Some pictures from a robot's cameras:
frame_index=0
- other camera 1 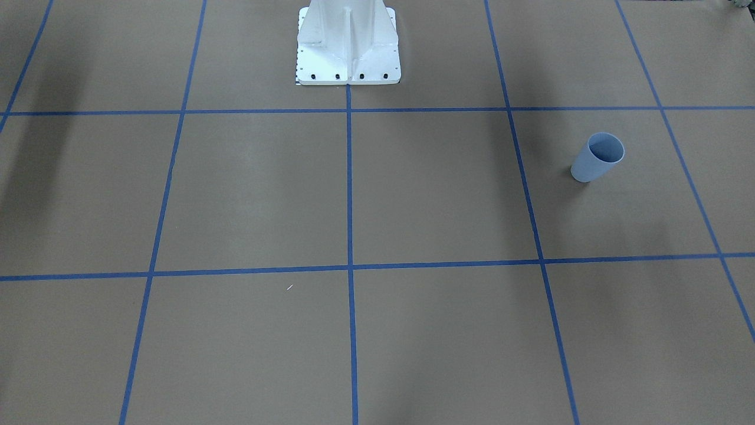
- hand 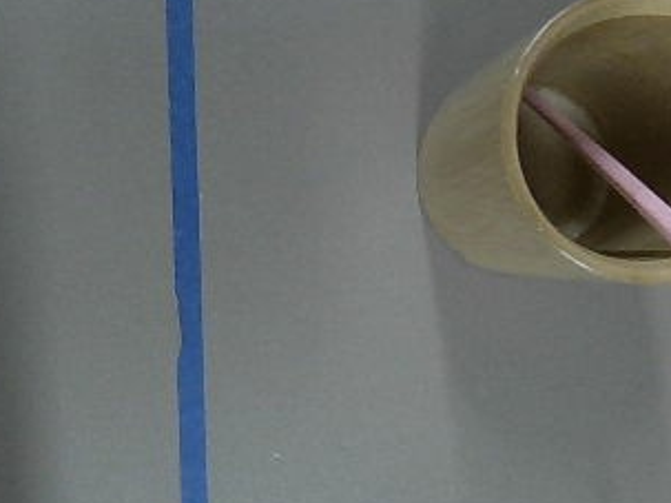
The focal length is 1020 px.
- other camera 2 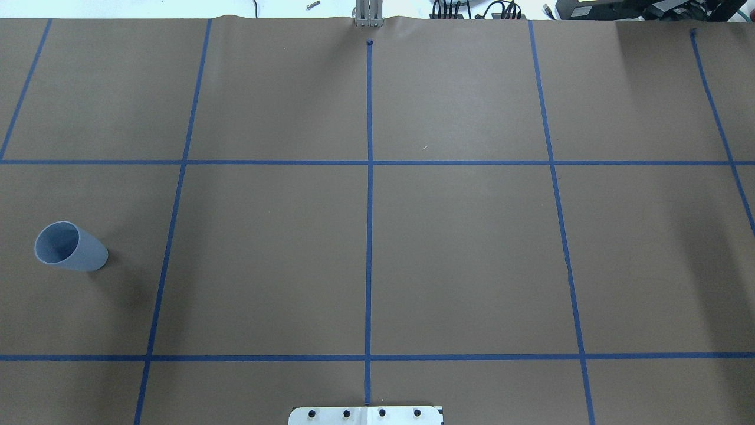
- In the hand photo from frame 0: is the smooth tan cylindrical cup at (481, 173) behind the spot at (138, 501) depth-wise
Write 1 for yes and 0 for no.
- 0
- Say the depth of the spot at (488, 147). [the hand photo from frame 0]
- Close to 28.7 cm.
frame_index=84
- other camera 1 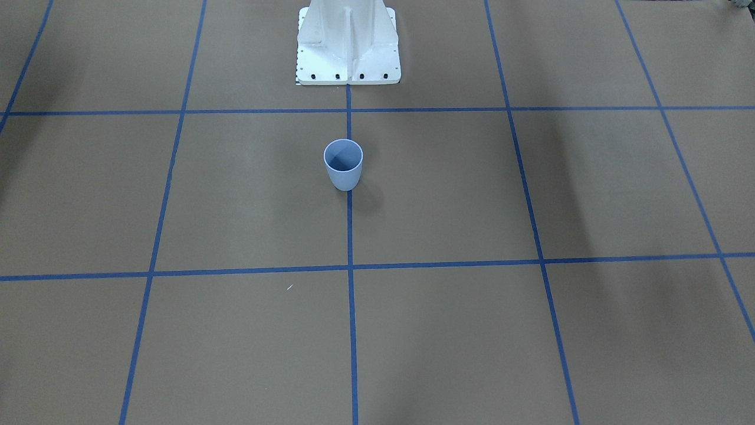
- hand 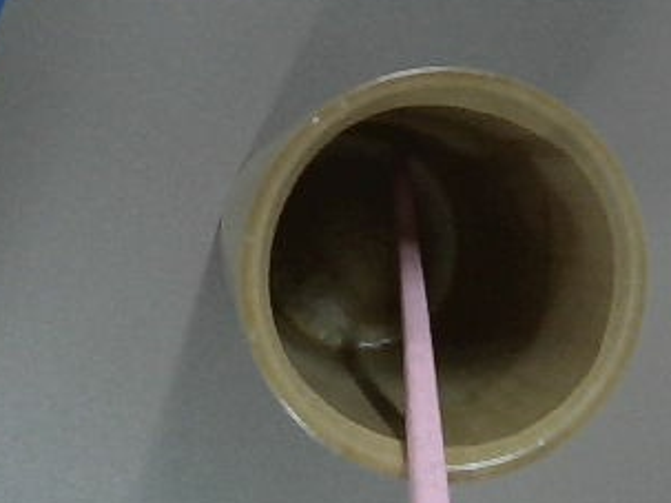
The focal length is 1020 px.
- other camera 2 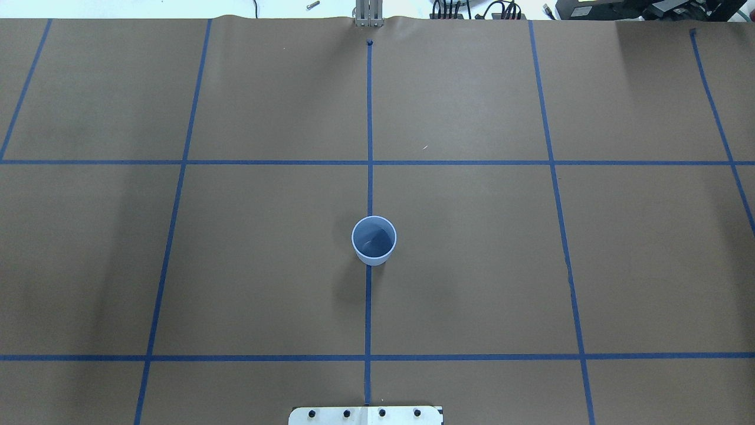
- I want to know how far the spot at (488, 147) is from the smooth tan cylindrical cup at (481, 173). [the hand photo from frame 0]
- Looks like 1.3 cm.
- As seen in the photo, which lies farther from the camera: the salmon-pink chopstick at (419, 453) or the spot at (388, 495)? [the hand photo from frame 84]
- The more distant is the spot at (388, 495).
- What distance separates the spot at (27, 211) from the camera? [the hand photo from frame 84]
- 31.3 cm from the camera.
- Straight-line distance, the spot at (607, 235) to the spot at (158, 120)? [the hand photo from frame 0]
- 17.4 cm or so.
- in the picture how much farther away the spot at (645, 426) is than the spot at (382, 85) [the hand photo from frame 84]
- The spot at (645, 426) is 14.7 cm farther back.
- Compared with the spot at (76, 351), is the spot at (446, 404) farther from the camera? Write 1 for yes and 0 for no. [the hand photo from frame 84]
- 0
